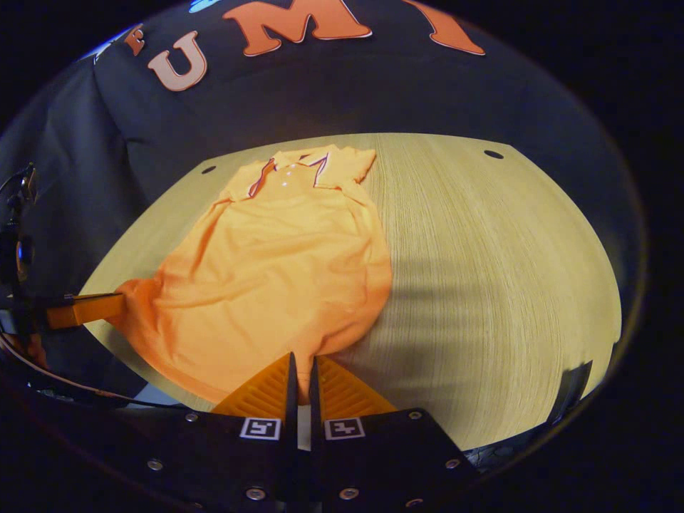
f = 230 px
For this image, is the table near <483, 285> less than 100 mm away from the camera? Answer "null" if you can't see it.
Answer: No.
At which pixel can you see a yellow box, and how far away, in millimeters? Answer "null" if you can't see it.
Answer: null
